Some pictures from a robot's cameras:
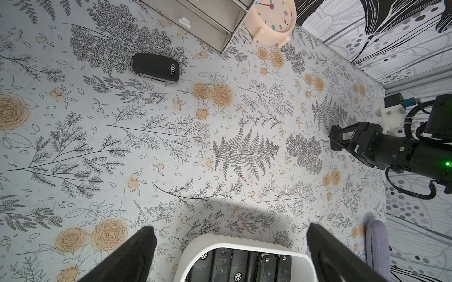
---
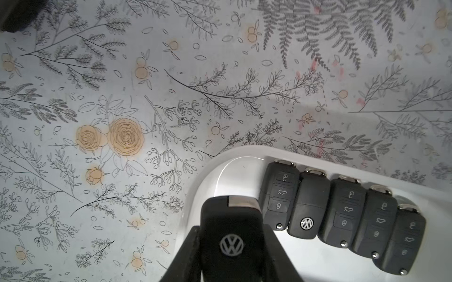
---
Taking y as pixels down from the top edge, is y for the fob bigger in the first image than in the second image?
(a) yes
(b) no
b
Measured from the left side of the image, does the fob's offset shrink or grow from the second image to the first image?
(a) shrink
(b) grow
a
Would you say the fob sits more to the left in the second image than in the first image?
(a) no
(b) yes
a
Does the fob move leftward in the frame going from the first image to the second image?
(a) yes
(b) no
b
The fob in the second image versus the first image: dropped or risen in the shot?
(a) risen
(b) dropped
b
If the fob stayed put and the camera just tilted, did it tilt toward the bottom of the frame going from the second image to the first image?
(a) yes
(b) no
a
